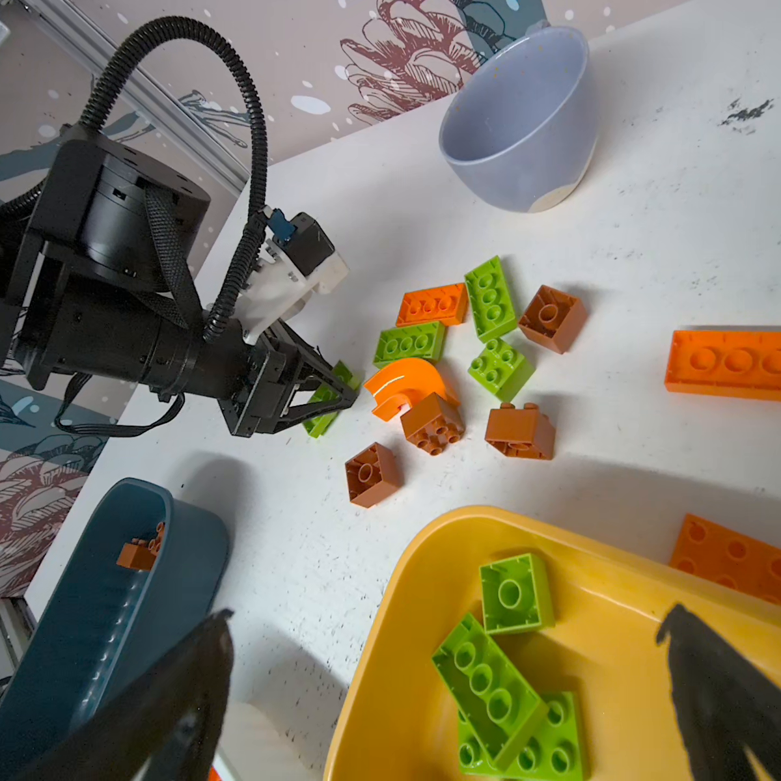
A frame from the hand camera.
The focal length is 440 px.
> If the image is covered over from the bottom upward, is the green square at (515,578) hidden before the green brick at (502,706)?
no
> With y measured upward from the image's bottom edge, which of the green brick at (502,706) or the green square comes first when sorting by y descending?
the green square
> Where, left or right, would the green square be in a top-bottom flipped copy of the picture?
right
